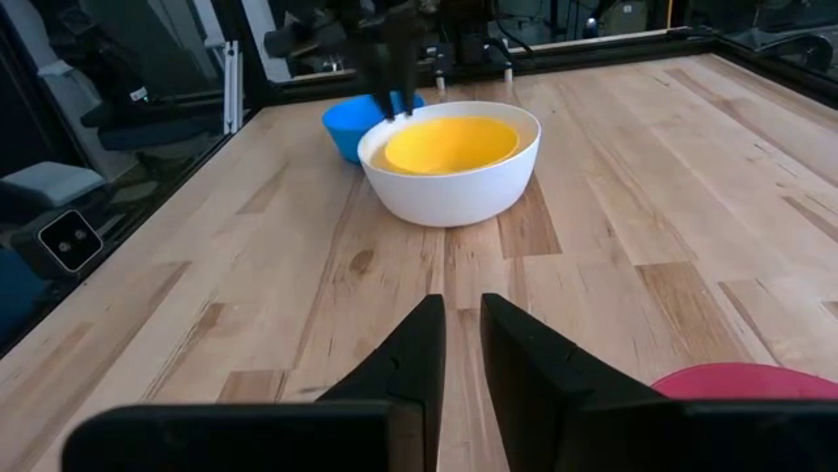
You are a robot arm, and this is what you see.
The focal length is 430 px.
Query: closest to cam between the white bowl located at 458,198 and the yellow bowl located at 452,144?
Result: The white bowl.
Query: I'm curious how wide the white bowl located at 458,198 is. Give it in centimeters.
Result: Around 13.6 cm.
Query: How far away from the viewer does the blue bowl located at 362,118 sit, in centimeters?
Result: Around 50.9 cm.
